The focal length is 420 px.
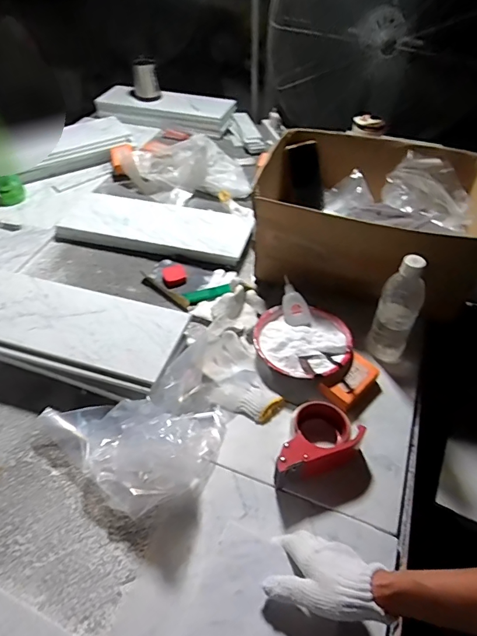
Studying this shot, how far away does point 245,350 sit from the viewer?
754mm

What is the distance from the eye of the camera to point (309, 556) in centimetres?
46.7

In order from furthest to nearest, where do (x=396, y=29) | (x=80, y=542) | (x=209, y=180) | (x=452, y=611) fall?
(x=396, y=29) > (x=209, y=180) > (x=80, y=542) > (x=452, y=611)

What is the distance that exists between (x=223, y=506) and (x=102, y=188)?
0.957 m

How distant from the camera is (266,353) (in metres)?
0.720

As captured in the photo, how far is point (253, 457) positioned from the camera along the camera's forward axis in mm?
649

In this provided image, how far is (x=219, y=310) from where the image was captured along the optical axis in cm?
82.7

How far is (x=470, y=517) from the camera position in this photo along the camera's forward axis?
0.680m

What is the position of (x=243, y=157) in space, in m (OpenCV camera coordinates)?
(0.015, -0.488, 1.270)

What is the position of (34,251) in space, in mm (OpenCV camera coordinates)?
(-493, -160, 1005)

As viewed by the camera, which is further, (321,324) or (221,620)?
(321,324)

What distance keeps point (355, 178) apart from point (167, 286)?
46.2 centimetres

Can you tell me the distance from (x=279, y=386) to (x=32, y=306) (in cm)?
47.2

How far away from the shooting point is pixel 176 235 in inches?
38.86

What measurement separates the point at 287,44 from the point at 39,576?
5.893 feet

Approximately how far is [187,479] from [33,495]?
233 millimetres

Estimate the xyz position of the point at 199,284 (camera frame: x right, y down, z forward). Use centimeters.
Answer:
(-8.6, -7.4, 92.0)

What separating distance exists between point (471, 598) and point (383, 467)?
0.880ft

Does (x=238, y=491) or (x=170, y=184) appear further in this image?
(x=170, y=184)

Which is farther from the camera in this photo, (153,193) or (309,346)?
(153,193)

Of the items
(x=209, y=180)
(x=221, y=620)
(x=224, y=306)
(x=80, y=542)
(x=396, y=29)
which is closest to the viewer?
(x=221, y=620)

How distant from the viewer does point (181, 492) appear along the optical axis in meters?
0.600

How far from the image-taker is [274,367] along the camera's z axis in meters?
0.700
